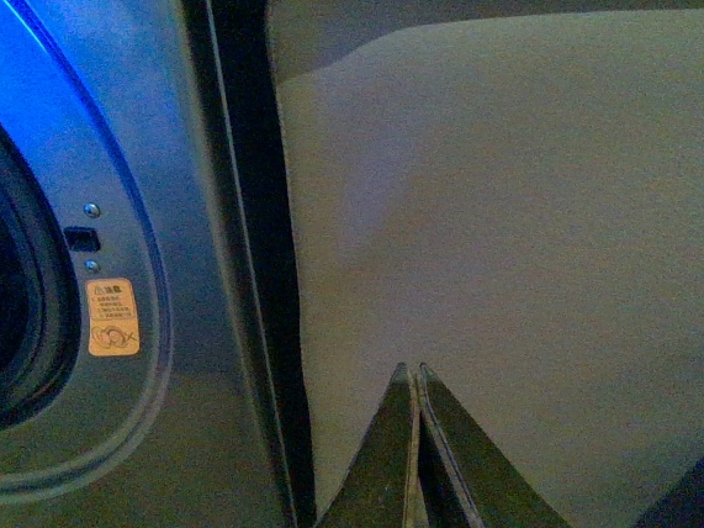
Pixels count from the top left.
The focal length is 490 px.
Operator: Calculate the distance from the washing machine at 200,432 to pixel 582,160.
Robot: They're about 0.31 m apart.
Operator: Could you check if the washing machine at 200,432 is closer to the camera than 0.9 m? Return a boolean.
Robot: True
Operator: Let me know the depth of pixel 582,160.
Robot: About 0.25 m.
